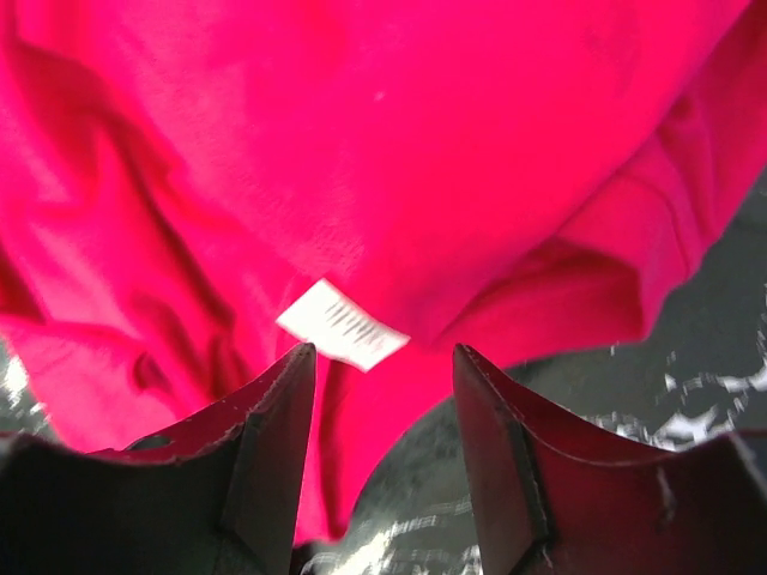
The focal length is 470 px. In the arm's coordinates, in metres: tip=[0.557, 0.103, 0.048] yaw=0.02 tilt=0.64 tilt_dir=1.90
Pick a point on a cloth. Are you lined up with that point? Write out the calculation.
Cloth: pixel (360, 156)
Spot straight below the gripper: (394, 334)
Offset right in the picture ~ -0.006 m
Offset up in the picture ~ 0.060 m
Picture right, in the arm's axes = (cos(yaw), sin(yaw)) = (cos(0.02), sin(0.02)) = (1.000, 0.020)
Picture up, in the arm's axes = (-sin(yaw), cos(yaw)) = (-0.020, 1.000)
Move = offset right * picture right + offset up * picture up = -0.006 * (1.000, 0.020) + 0.060 * (-0.020, 1.000) = (-0.007, 0.060) m
New position = tip + move = (0.557, 0.103) + (-0.007, 0.060) = (0.550, 0.163) m
Distance to move = sqrt((-0.007)**2 + 0.060**2) = 0.060 m
Lined up (within 0.02 m)? 0.060 >= 0.02, so no
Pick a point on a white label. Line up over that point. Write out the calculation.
White label: pixel (342, 324)
Spot straight below the gripper: (394, 334)
Offset right in the picture ~ -0.018 m
Offset up in the picture ~ 0.005 m
Picture right, in the arm's axes = (cos(yaw), sin(yaw)) = (cos(0.02), sin(0.02)) = (1.000, 0.020)
Picture up, in the arm's axes = (-sin(yaw), cos(yaw)) = (-0.020, 1.000)
Move = offset right * picture right + offset up * picture up = -0.018 * (1.000, 0.020) + 0.005 * (-0.020, 1.000) = (-0.018, 0.005) m
New position = tip + move = (0.557, 0.103) + (-0.018, 0.005) = (0.539, 0.108) m
Distance to move = sqrt((-0.018)**2 + 0.005**2) = 0.019 m
Lined up before moving (within 0.02 m)? 0.019 < 0.02, so yes
